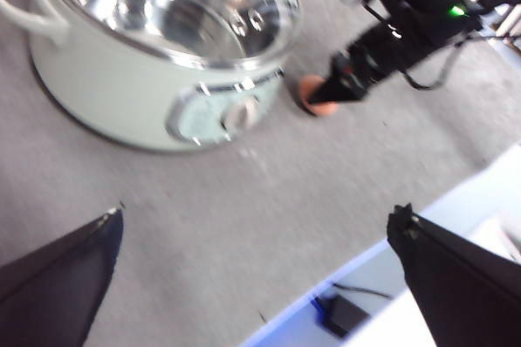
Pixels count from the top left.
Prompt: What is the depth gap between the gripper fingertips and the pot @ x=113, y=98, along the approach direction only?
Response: Approximately 0.201 metres

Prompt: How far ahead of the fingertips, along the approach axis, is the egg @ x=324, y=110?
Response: Approximately 0.392 metres

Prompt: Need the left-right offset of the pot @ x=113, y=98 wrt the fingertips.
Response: 0.118 metres to the left

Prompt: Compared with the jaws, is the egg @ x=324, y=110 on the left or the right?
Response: Right

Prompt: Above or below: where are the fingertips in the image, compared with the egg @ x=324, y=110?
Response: Below

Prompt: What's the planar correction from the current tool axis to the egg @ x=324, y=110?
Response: 0.088 metres to the right, 0.074 metres down

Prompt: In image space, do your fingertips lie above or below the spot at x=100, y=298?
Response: Above

